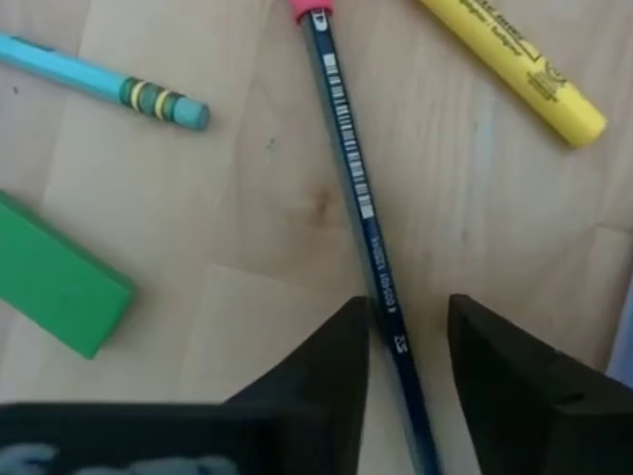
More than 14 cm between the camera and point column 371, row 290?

nope

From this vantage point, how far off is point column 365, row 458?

10.9 cm

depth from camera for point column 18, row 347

12.2 cm

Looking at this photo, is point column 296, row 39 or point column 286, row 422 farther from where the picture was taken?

point column 296, row 39

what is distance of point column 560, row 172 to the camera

10.1 cm

